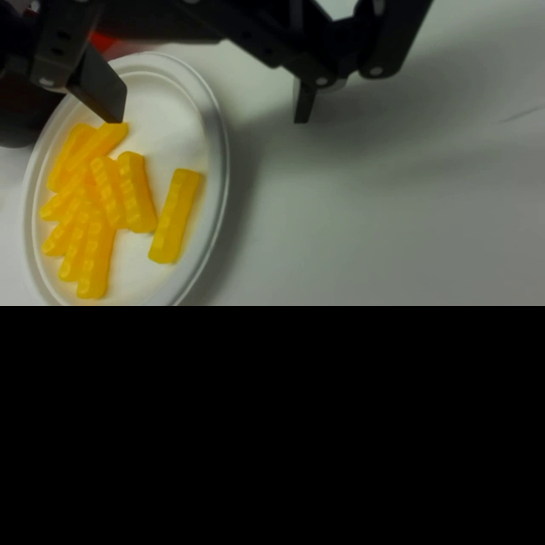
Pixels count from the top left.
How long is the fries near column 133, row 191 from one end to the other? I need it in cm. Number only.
5.1
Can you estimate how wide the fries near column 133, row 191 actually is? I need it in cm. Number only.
1.7
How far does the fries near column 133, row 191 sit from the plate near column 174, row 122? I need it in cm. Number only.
5.1
